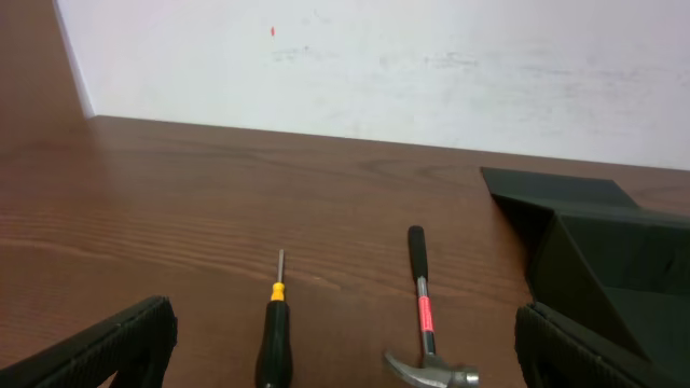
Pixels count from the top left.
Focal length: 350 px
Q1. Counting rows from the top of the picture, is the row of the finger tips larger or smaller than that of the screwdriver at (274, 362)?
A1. The row number is smaller for the finger tips.

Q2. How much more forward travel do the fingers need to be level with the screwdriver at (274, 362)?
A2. Still 9.5 cm.

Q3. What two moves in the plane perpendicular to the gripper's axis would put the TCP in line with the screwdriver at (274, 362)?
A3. It's 5.0 cm left and 13.9 cm down in the gripper's frame.

